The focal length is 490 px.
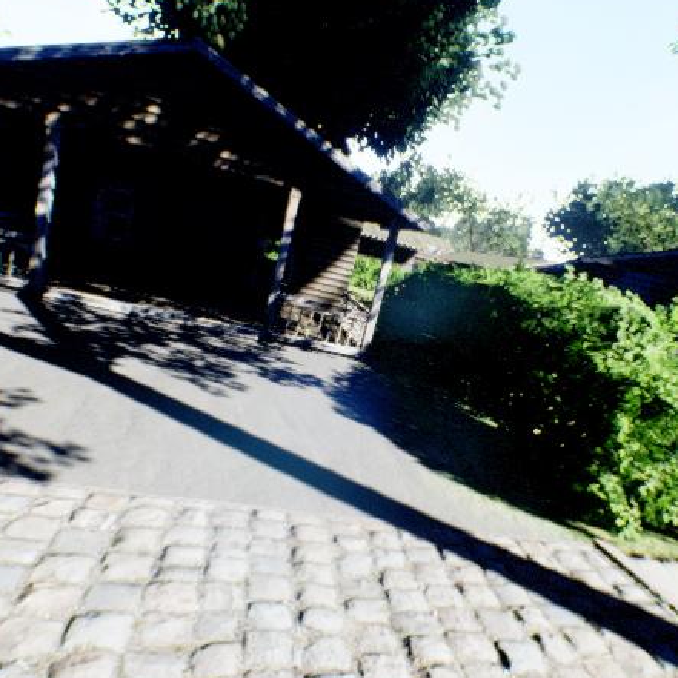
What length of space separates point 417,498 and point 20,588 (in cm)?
383

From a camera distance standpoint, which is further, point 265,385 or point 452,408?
point 452,408

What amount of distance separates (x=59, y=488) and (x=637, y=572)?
5.71 m

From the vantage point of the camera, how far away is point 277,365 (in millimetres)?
10164

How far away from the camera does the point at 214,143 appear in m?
11.1

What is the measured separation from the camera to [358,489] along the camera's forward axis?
18.4ft

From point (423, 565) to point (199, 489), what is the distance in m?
2.26

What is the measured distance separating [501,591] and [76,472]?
13.2 feet

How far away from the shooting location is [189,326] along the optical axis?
1170cm

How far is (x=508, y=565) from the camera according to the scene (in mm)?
4660

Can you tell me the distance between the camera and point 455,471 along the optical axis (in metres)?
6.77

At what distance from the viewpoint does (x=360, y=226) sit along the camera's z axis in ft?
55.3

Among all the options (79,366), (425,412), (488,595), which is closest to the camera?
(488,595)

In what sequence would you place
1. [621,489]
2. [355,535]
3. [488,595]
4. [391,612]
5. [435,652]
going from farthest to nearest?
[621,489] > [355,535] > [488,595] > [391,612] > [435,652]

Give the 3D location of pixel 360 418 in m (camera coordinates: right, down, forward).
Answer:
(0.38, 1.33, 8.05)

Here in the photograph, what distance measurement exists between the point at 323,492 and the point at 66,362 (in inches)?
181

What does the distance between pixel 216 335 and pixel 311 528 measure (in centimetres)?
747

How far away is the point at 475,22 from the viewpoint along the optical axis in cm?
1725

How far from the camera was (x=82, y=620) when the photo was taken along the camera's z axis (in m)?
3.06

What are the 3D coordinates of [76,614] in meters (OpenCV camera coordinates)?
(-1.58, 1.68, 3.10)

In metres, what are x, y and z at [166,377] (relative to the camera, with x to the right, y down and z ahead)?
(-2.64, 0.61, 7.90)

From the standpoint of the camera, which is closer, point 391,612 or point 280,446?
point 391,612

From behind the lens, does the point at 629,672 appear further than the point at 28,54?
No
